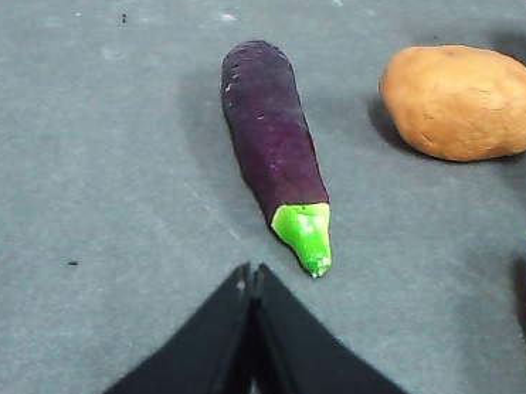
is the eggplant too wide for a gripper opening of 0.073 m?
No
in the frame, does the eggplant sit left or right of the potato?
Left
